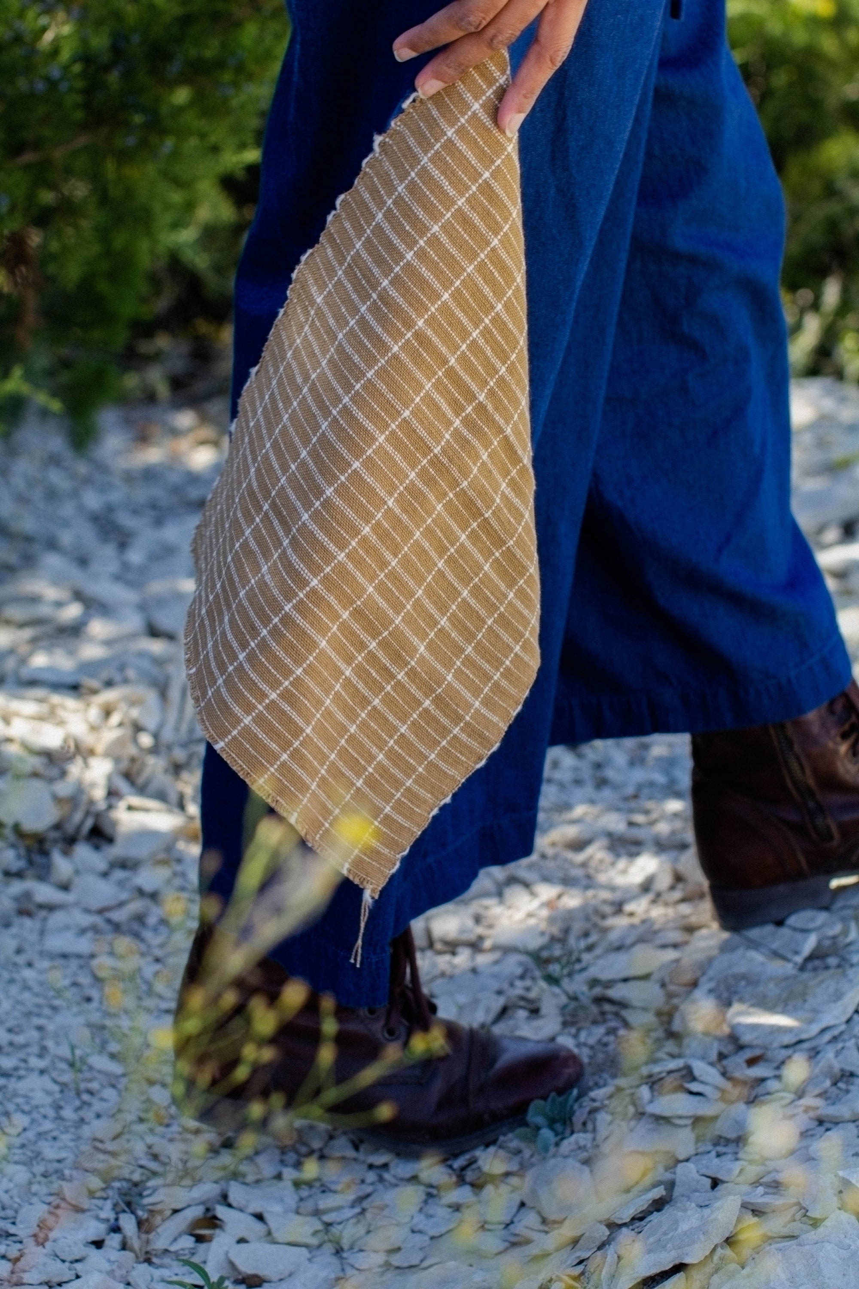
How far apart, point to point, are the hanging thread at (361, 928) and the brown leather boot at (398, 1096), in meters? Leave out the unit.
0.19
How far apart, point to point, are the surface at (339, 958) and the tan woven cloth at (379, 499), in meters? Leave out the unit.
0.32
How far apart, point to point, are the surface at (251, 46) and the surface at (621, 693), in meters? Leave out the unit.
0.98
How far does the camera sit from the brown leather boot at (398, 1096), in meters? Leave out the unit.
1.49
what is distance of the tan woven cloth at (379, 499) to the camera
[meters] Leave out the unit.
1.26
